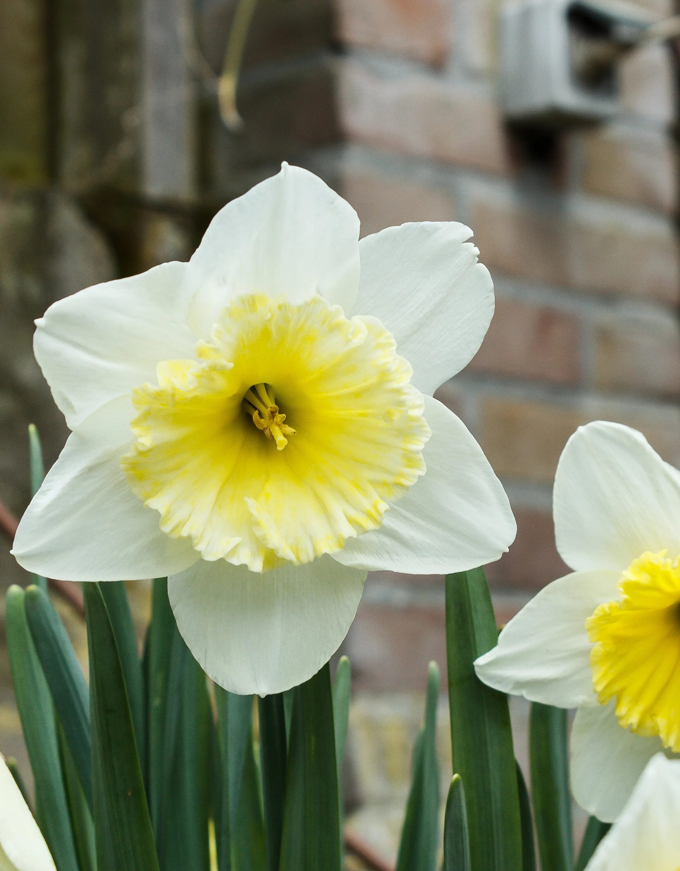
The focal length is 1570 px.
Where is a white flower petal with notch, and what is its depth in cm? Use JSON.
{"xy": [96, 512], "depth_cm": 31.9}
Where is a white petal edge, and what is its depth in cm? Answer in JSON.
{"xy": [264, 621], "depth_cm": 32.2}
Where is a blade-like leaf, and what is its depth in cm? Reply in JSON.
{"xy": [158, 692], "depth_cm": 38.7}
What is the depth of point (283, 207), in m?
0.325
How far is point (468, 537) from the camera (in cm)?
32.5
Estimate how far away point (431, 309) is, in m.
0.333
